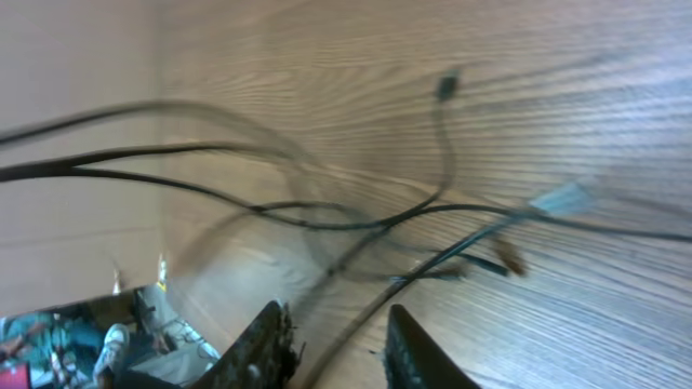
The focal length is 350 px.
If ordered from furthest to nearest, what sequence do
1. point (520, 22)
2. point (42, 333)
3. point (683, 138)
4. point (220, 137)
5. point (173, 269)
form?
point (42, 333), point (173, 269), point (220, 137), point (520, 22), point (683, 138)

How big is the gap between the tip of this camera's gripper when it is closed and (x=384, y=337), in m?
0.35

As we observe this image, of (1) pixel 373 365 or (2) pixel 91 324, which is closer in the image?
(1) pixel 373 365

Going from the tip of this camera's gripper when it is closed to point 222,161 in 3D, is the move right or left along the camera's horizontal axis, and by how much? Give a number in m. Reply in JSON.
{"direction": "left", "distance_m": 0.222}

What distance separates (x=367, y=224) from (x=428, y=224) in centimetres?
8.2

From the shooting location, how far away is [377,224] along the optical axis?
409mm

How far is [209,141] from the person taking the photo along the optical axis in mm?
672

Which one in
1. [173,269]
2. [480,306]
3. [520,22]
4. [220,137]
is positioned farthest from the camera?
[173,269]

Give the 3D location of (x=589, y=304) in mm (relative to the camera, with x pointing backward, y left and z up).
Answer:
(-271, -193, -87)

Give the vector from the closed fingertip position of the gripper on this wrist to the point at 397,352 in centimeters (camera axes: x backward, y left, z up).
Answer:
(1.5, -1.3, -0.2)

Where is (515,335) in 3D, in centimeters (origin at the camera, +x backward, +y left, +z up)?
(-31.1, -15.4, -12.8)

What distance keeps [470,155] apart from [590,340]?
0.584ft

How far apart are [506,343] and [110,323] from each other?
3.88 m

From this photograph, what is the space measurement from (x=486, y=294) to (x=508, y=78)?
19.6 cm

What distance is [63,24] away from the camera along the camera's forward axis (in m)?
0.68

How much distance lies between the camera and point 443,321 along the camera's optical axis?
359 mm

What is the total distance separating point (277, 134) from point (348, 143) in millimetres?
145

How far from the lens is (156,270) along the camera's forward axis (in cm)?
87.9

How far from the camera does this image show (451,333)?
1.163 feet

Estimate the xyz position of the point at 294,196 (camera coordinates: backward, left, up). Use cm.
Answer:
(-50.9, 7.0, -0.5)

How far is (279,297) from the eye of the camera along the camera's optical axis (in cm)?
55.2

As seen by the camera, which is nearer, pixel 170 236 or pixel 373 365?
pixel 373 365

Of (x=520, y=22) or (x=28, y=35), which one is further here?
(x=28, y=35)

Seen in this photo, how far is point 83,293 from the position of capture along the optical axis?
2.540ft

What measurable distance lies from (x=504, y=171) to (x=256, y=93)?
39.6 centimetres

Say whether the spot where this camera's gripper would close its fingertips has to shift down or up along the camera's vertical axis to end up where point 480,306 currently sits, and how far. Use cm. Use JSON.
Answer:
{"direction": "down", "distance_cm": 7.3}

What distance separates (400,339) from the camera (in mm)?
76
